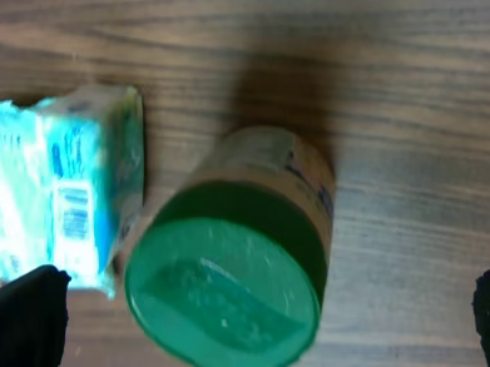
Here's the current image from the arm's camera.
A horizontal scan of the image sees the teal packet at (46, 159) before the green lid. At which edge, left or right, does the scan finish?
right
If you number the objects in this photo along a horizontal line so that the green lid gets a smaller number than the teal packet at (46, 159), do you start counting from the right or left?
right
